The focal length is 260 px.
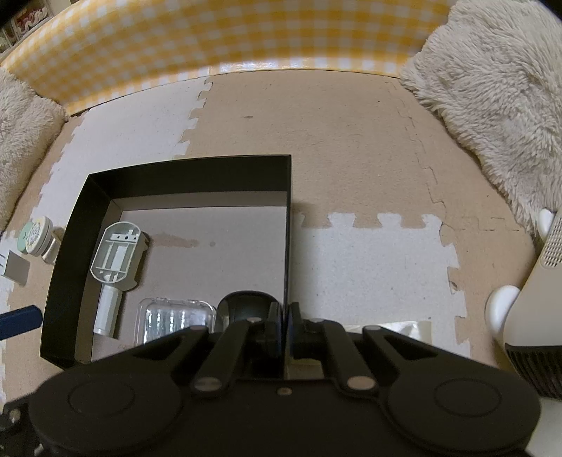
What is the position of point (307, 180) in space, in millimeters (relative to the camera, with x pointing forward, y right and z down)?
(256, 20, -63)

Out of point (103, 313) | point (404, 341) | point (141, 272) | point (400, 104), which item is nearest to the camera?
point (404, 341)

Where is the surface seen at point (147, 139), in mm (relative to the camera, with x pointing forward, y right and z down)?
(304, -193, -145)

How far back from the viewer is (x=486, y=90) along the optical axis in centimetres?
19.3

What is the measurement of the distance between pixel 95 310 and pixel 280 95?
349 millimetres

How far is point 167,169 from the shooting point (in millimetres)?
195

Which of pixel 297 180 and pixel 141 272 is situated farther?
pixel 297 180

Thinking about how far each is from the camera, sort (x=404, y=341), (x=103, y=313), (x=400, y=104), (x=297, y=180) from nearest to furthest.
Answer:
(x=404, y=341)
(x=103, y=313)
(x=297, y=180)
(x=400, y=104)

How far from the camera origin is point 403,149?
27.2 centimetres

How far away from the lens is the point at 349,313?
0.200 meters

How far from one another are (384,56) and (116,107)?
479 millimetres

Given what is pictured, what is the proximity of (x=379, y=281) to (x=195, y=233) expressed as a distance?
17.0cm

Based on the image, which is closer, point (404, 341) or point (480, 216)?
point (404, 341)

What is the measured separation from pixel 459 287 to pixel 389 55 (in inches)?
14.37

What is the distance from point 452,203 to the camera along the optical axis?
239 mm

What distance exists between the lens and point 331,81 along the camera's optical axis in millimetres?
337

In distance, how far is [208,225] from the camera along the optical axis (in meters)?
0.235

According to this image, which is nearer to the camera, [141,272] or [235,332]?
[235,332]

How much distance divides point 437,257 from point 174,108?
0.395 m

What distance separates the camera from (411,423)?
0.039 metres

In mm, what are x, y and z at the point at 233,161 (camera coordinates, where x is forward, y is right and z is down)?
(187, -40, -62)

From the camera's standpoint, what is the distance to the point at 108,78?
0.330 metres

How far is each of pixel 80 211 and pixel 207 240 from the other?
5.09 inches
